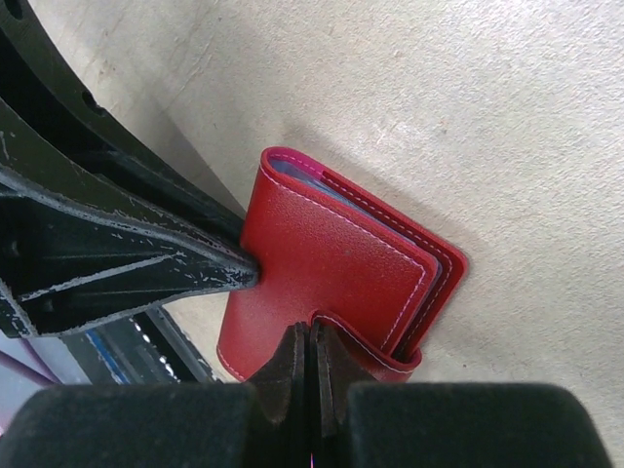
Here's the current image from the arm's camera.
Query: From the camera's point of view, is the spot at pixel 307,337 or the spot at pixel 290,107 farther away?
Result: The spot at pixel 290,107
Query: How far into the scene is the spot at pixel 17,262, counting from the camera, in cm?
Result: 13 cm
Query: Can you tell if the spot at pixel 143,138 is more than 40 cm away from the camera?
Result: No
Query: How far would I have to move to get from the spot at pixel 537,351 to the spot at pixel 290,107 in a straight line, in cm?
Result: 11 cm
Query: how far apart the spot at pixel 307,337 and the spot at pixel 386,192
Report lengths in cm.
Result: 5 cm
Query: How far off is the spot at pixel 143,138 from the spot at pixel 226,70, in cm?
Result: 7 cm
